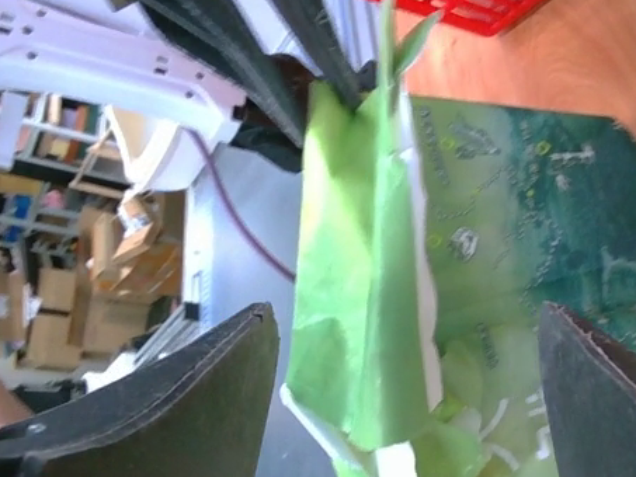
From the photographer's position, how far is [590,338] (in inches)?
4.21

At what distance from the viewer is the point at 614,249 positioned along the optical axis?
0.23 metres

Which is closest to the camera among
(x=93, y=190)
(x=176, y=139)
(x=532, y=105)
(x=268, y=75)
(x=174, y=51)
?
(x=268, y=75)

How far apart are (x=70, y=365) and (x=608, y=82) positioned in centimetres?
385.7

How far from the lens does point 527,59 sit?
0.45 m

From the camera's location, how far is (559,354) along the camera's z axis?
11.8cm

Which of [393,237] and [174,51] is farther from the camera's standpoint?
[174,51]

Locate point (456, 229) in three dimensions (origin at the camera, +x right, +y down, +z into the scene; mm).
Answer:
(53, -3, 224)

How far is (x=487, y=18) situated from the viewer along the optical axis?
1.484 ft

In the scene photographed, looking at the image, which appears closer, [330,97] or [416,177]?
[416,177]

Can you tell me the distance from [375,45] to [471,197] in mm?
457

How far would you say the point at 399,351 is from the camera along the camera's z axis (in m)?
0.18

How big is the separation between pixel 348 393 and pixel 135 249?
2954mm

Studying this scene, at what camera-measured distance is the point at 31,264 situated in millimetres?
4223

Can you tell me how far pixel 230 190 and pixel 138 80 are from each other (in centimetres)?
47.9

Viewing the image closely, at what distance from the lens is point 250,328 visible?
0.426ft

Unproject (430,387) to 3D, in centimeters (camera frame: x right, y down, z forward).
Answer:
(3.4, 4.5, 17.8)

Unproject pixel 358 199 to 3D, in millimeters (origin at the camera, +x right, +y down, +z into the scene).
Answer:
(14, -13, 205)

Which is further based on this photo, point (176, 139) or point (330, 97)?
point (176, 139)

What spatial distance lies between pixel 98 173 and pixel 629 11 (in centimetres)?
478.4

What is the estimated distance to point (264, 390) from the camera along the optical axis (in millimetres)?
142

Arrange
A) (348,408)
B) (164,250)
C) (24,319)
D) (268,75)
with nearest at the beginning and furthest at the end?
1. (348,408)
2. (268,75)
3. (164,250)
4. (24,319)

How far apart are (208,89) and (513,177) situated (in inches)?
12.89
